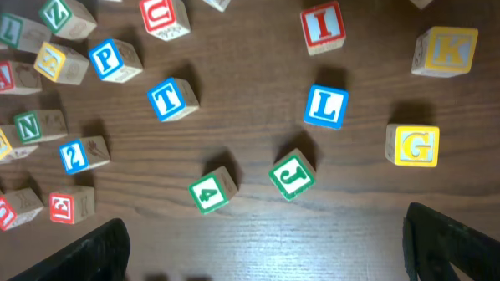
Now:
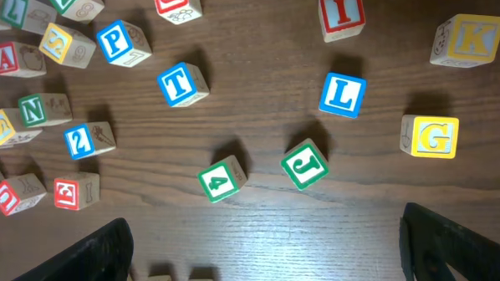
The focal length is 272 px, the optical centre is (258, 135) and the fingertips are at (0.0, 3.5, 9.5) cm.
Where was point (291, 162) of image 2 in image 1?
[278, 173]
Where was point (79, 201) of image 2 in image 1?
[74, 214]
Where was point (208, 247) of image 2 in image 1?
[202, 257]
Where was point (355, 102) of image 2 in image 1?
[339, 113]
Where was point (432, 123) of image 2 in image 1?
[414, 132]
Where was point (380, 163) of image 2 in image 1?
[367, 172]
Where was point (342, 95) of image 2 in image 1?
[326, 107]
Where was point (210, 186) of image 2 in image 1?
[200, 197]
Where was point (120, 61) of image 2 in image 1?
[112, 77]
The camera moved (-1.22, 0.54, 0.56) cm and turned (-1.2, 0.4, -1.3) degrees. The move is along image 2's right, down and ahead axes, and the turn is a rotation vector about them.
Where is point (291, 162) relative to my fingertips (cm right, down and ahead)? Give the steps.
Match in image 1: (278, 173)
Lens distortion: small
Without the rotation = (278, 173) rotated by (1.2, -0.4, 1.3) degrees = (275, 168)
Shift in x = 275 - 291 = -16 px
Pixels from centre = 275 - 258 = 17 px
Depth = (focal length * move right - pixels from centre * move ahead) / shift = (272 * (-1.22) - 17 * 0.56) / (-16) = (-331.84 - 9.52) / (-16) = -341.36 / (-16) = 21.3 cm
Right of the camera = (x - centre x) * depth / focal length = (291 - 258) * 21.3 / 272 = 2.6 cm
Down from the camera = (y - centre y) * depth / focal length = (162 - 135) * 21.3 / 272 = 2.1 cm
Offset = (right, down, depth) - fingertips = (2.6, 2.1, 21.3) - (0.0, 3.5, 9.5) = (2.6, -1.4, 11.8) cm
Between the fingers? no
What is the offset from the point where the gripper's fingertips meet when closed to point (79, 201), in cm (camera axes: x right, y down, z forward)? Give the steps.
Match in image 1: (74, 214)
Lens distortion: small
Without the rotation = (74, 214) rotated by (1.2, -0.4, 1.3) degrees = (71, 204)
Shift in x = 71 - 79 = -8 px, too small to triangulate
Estimated depth: about 27.3 cm
Right of the camera: about -18.1 cm
Down from the camera: about 6.7 cm
Offset = (right, down, depth) - fingertips = (-18.1, 6.7, 27.3) - (0.0, 3.5, 9.5) = (-18.1, 3.2, 17.8) cm
Between the fingers? no
